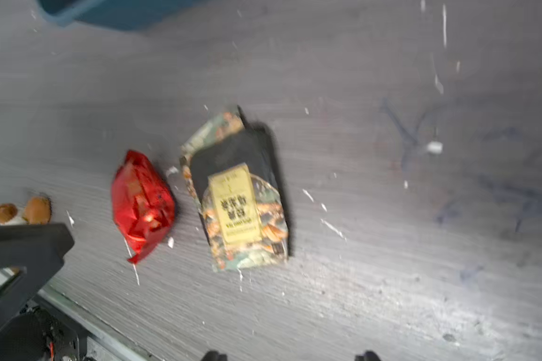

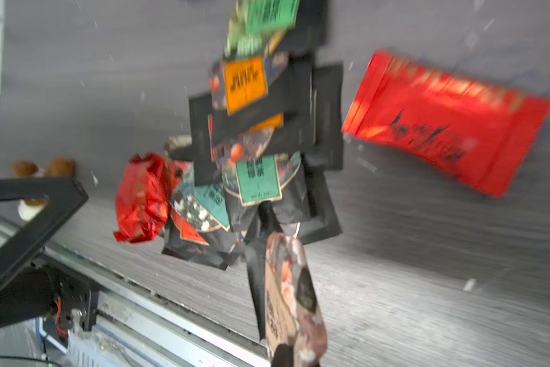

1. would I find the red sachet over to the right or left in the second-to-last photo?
left
